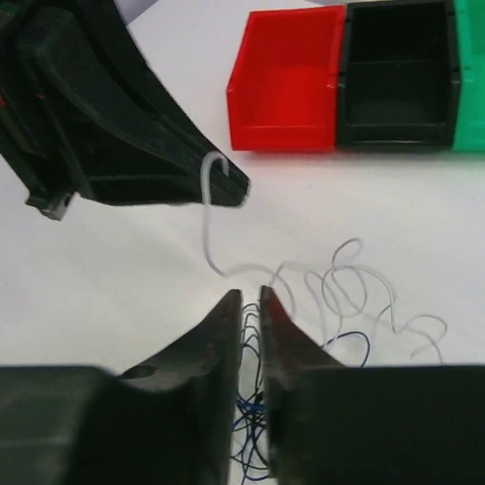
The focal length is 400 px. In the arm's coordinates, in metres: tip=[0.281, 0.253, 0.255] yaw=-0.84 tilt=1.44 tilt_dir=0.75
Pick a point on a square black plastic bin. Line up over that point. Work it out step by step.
Square black plastic bin: pixel (398, 95)
Spot straight below the gripper: (310, 408)
Error right in the image ≈ 0.136 m
Error up in the image ≈ 0.354 m
Image right, in the arm's axes = (cos(yaw), sin(yaw)) = (cos(-0.84), sin(-0.84)) = (0.667, -0.745)
Image up, in the arm's axes = (-sin(yaw), cos(yaw)) = (0.745, 0.667)
Move = error right × image right + error up × image up = 0.136 × (0.667, -0.745) + 0.354 × (0.745, 0.667) = (0.354, 0.135) m
New position = tip + move = (0.281, 0.253) + (0.354, 0.135) = (0.635, 0.388) m
Distance to move = √(0.354² + 0.135²) = 0.379 m
Lined up already (within 0.02 m)? 0.379 ≥ 0.02, so no
